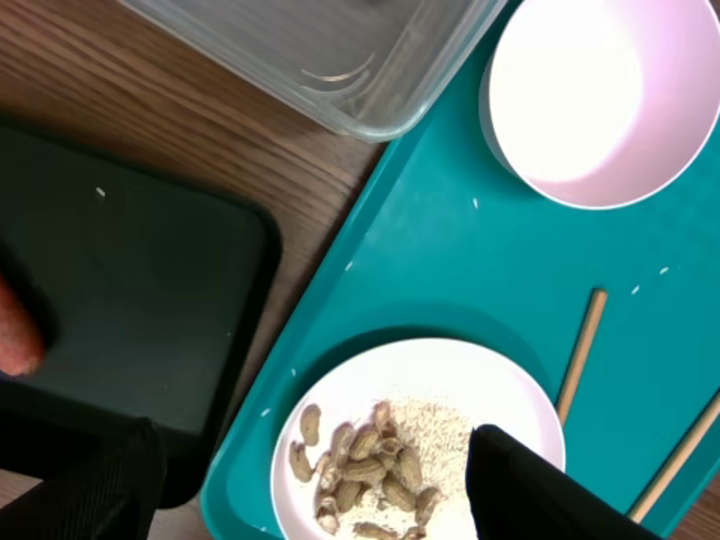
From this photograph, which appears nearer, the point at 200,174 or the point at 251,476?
the point at 200,174

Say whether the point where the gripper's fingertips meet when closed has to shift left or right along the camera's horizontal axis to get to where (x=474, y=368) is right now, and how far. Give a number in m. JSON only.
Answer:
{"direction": "right", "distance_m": 0.079}

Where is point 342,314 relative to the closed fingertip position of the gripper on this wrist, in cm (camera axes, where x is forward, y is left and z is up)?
(20.5, 0.2, 0.7)

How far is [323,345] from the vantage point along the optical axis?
30.2 centimetres

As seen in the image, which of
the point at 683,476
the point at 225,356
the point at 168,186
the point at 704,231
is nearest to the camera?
the point at 168,186

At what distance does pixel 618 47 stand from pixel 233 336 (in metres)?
0.274

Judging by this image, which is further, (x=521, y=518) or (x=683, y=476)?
(x=683, y=476)

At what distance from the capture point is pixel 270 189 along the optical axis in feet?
0.925

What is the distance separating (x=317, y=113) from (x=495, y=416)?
23.2cm

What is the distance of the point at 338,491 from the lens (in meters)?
0.311

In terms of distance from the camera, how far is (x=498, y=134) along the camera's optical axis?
0.245m

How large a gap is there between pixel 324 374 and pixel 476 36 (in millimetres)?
206

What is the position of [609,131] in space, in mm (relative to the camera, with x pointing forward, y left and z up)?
(293, -143, 80)

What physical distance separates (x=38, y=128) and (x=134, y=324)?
0.402ft

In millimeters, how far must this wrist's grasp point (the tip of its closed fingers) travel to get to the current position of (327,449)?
232

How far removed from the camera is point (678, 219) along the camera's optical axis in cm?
31.8

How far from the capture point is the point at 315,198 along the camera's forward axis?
28.7 centimetres

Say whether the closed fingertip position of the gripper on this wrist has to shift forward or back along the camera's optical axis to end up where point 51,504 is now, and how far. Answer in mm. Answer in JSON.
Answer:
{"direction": "back", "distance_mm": 37}

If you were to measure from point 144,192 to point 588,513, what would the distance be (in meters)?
0.266

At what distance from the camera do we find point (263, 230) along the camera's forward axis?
0.929ft

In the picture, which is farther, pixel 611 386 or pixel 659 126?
pixel 611 386

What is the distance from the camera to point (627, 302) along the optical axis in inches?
12.78

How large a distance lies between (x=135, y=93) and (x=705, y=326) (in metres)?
0.383

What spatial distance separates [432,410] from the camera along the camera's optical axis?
1.032ft

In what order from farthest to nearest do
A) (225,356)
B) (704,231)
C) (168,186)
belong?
(704,231) > (225,356) > (168,186)

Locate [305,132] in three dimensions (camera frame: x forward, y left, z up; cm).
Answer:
(27.9, 3.2, 7.9)

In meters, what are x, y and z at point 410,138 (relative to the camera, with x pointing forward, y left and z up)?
(0.279, -0.027, 0.074)
